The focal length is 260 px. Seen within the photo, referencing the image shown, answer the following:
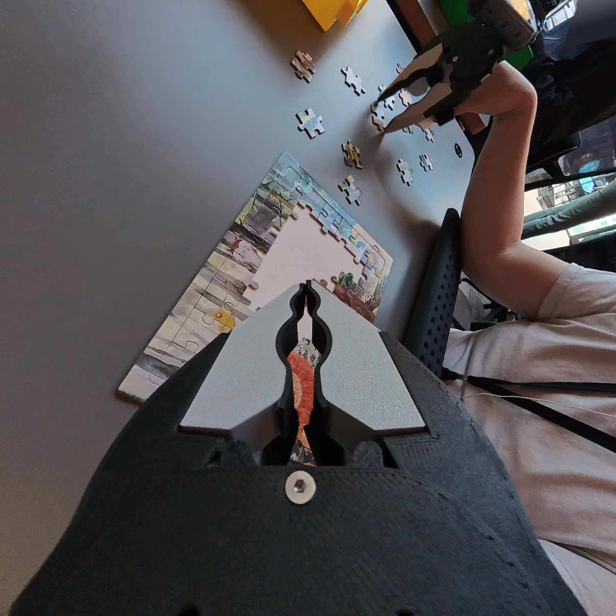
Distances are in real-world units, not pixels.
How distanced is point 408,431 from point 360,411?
12 millimetres

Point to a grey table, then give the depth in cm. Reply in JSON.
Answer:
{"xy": [133, 166], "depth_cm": 21.7}

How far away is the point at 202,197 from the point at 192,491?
25.4 cm

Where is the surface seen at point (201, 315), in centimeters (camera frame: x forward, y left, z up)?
(23.1, 9.5, -0.7)

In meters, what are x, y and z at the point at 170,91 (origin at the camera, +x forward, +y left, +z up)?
(0.243, 0.129, 0.204)

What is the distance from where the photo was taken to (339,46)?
0.40m

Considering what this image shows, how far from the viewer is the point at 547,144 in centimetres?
95.8

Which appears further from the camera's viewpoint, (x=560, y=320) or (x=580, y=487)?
(x=560, y=320)

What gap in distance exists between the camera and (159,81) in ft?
0.79

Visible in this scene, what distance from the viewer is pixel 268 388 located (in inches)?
2.95

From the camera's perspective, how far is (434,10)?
0.58 metres

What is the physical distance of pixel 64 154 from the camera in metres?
0.19

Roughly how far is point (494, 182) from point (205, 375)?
0.52 metres

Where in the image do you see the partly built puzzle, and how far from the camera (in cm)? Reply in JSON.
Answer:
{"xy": [266, 266], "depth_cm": 27.4}

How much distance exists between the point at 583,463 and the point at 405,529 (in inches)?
15.82

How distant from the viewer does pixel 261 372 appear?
8.0cm

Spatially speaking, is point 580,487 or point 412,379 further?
point 580,487

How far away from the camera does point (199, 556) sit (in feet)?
0.14
